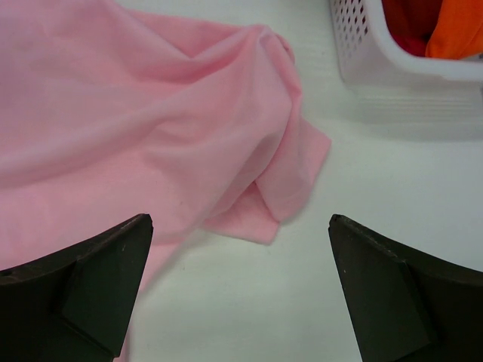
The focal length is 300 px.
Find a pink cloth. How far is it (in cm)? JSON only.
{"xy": [134, 112], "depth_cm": 26.7}
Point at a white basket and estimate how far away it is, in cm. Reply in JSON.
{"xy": [371, 58], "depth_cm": 25.8}
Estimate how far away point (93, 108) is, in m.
0.263
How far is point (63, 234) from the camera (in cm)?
24.0
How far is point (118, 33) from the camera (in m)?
0.272
